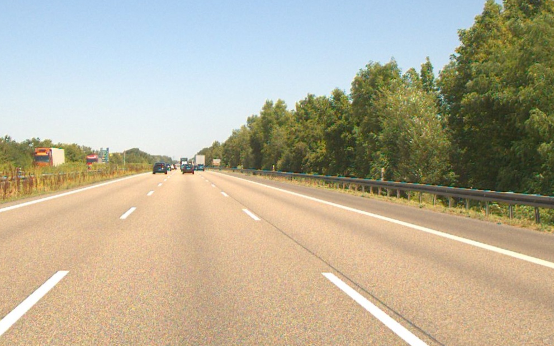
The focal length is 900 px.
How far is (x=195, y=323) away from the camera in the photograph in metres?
8.72

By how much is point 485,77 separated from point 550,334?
28.3 meters

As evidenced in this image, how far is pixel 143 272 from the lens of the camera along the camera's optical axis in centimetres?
1266

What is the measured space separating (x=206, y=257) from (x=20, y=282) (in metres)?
4.04

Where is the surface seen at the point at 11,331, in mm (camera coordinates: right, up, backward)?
(-2437, -1388, -8161)

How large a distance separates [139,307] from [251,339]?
2.07 meters

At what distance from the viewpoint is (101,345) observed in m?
7.64

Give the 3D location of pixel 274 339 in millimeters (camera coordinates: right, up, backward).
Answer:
(-27, -1404, -8038)

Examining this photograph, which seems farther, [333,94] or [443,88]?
[333,94]

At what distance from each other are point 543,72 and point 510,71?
3961mm

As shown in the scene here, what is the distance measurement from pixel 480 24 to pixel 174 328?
43.1 meters

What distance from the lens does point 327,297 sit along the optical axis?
10767 mm

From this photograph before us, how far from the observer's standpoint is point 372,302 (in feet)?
34.1

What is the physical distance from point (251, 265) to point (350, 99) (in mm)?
50233

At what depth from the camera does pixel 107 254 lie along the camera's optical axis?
49.9ft

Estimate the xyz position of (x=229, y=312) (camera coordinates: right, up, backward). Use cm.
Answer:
(-50, -139, -948)

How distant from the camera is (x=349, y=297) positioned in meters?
10.8

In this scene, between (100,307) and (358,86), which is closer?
(100,307)

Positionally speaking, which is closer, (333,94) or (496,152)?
(496,152)

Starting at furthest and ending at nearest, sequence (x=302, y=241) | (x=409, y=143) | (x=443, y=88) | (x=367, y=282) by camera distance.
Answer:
(x=443, y=88)
(x=409, y=143)
(x=302, y=241)
(x=367, y=282)

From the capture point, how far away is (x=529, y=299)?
1091 centimetres

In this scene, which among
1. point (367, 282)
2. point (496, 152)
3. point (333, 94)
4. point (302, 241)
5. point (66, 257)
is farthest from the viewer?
point (333, 94)

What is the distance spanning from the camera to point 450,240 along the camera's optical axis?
19303mm
